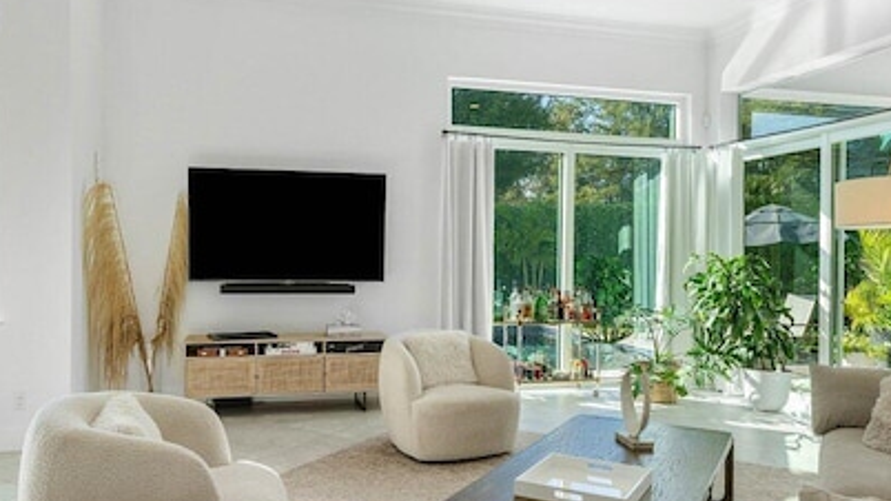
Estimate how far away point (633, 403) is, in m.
3.195
